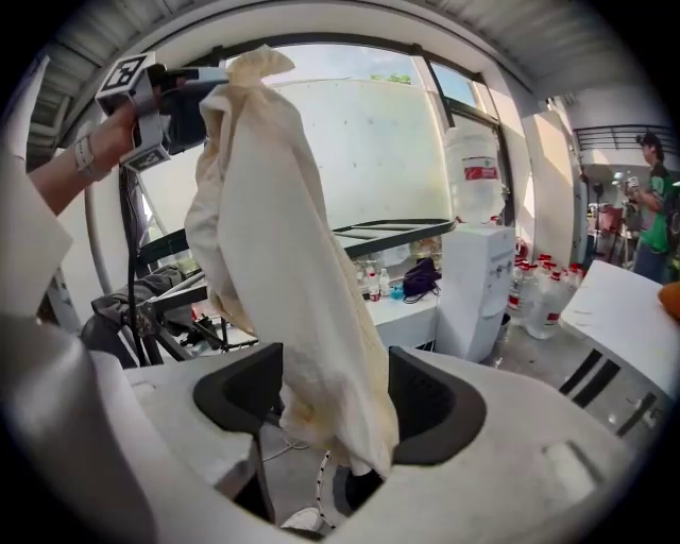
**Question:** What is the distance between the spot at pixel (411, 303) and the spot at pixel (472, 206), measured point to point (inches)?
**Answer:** Around 25.6 in.

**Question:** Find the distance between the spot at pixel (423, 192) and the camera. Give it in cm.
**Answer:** Around 104.3 cm.

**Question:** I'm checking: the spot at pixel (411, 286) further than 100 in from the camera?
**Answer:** No.

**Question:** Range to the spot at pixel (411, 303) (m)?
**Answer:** Around 0.958 m.

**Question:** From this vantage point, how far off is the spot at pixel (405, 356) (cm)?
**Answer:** Around 7.0 cm.

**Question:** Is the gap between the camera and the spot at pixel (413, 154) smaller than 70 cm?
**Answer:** No.

